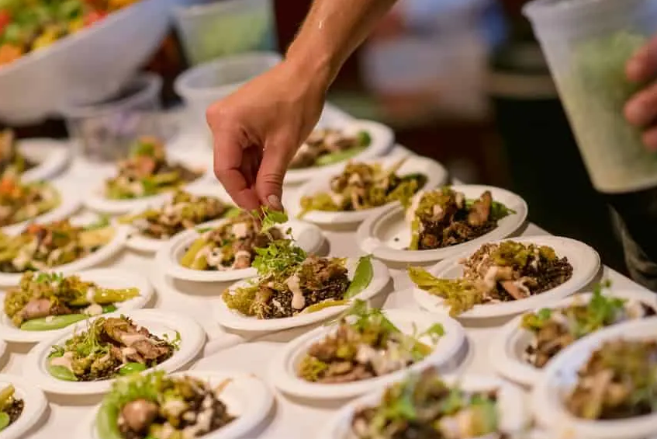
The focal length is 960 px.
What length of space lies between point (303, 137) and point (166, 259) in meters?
0.53

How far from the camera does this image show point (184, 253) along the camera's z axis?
8.86 feet

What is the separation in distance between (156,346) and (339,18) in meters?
0.93

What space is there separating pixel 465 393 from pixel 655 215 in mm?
1326

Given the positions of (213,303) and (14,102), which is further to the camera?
(14,102)

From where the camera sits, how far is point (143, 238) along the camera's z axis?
9.40 feet

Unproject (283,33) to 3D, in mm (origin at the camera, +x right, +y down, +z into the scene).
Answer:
(-240, -989, 5141)

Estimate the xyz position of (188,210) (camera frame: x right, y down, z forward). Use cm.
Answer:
(-42, -3, 289)

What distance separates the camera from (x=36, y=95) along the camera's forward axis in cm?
394

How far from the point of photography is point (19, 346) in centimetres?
237

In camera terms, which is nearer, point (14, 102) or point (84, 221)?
point (84, 221)

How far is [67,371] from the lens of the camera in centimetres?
212

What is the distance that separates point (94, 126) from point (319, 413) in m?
2.18

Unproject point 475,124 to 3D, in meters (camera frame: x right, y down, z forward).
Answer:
(0.94, -0.60, 6.14)

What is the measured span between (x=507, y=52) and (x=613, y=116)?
3.44 meters

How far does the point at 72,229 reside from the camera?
294 cm

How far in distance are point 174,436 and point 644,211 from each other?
1.60 m

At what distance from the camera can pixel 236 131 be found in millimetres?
2447

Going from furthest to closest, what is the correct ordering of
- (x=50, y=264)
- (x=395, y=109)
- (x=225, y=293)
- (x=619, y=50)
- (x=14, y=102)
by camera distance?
(x=395, y=109)
(x=14, y=102)
(x=50, y=264)
(x=225, y=293)
(x=619, y=50)

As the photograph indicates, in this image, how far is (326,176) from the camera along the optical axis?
2980 millimetres

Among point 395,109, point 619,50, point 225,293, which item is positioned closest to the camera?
point 619,50

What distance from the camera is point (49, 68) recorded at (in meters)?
3.82

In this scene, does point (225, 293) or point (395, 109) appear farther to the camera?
point (395, 109)
